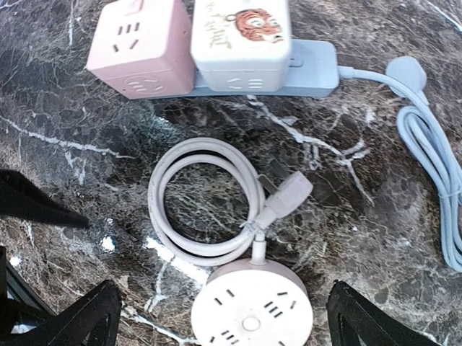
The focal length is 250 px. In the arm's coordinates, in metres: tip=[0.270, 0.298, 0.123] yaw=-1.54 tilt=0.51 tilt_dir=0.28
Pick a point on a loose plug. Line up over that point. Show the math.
Loose plug: pixel (289, 198)
Going straight down, the gripper lands at: (241, 246)
Error right in the picture ≈ 0.034 m
Error up in the picture ≈ 0.038 m
Picture right, in the arm's axes = (cos(yaw), sin(yaw)) = (cos(-1.54), sin(-1.54)) = (0.031, -1.000)
Picture up, in the arm's axes = (-sin(yaw), cos(yaw)) = (1.000, 0.031)
Move = error right × picture right + error up × picture up = 0.034 × (0.031, -1.000) + 0.038 × (1.000, 0.031) = (0.039, -0.033) m
Target = tip + move = (0.270, 0.298) + (0.039, -0.033) = (0.309, 0.265) m
Distance to move = √(0.039² + (-0.033)²) = 0.051 m
Lined up before moving (within 0.02 m)? 0.051 ≥ 0.02, so no
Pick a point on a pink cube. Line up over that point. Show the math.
Pink cube: pixel (141, 46)
Going straight down, the gripper lands at: (241, 246)
Error right in the picture ≈ -0.053 m
Error up in the picture ≈ 0.131 m
Picture right, in the arm's axes = (cos(yaw), sin(yaw)) = (cos(-1.54), sin(-1.54)) = (0.031, -1.000)
Picture up, in the arm's axes = (-sin(yaw), cos(yaw)) = (1.000, 0.031)
Move = error right × picture right + error up × picture up = -0.053 × (0.031, -1.000) + 0.131 × (1.000, 0.031) = (0.129, 0.057) m
Target = tip + move = (0.270, 0.298) + (0.129, 0.057) = (0.399, 0.355) m
Distance to move = √(0.129² + 0.057²) = 0.141 m
Lined up before moving (within 0.02 m)? 0.141 ≥ 0.02, so no
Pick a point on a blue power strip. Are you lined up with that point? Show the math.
Blue power strip: pixel (310, 65)
Going straight down, the gripper lands at: (241, 246)
Error right in the picture ≈ 0.056 m
Error up in the picture ≈ 0.139 m
Picture right, in the arm's axes = (cos(yaw), sin(yaw)) = (cos(-1.54), sin(-1.54)) = (0.031, -1.000)
Picture up, in the arm's axes = (-sin(yaw), cos(yaw)) = (1.000, 0.031)
Move = error right × picture right + error up × picture up = 0.056 × (0.031, -1.000) + 0.139 × (1.000, 0.031) = (0.141, -0.052) m
Target = tip + move = (0.270, 0.298) + (0.141, -0.052) = (0.411, 0.246) m
Distance to move = √(0.141² + (-0.052)²) = 0.150 m
Lined up (within 0.02 m)? 0.150 ≥ 0.02, so no
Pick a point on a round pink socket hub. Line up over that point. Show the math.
Round pink socket hub: pixel (252, 313)
Going straight down, the gripper lands at: (241, 246)
Error right in the picture ≈ 0.009 m
Error up in the picture ≈ -0.055 m
Picture right, in the arm's axes = (cos(yaw), sin(yaw)) = (cos(-1.54), sin(-1.54)) = (0.031, -1.000)
Picture up, in the arm's axes = (-sin(yaw), cos(yaw)) = (1.000, 0.031)
Move = error right × picture right + error up × picture up = 0.009 × (0.031, -1.000) + (-0.055) × (1.000, 0.031) = (-0.055, -0.011) m
Target = tip + move = (0.270, 0.298) + (-0.055, -0.011) = (0.215, 0.287) m
Distance to move = √((-0.055)² + (-0.011)²) = 0.056 m
Lined up before moving (within 0.02 m)? 0.056 ≥ 0.02, so no
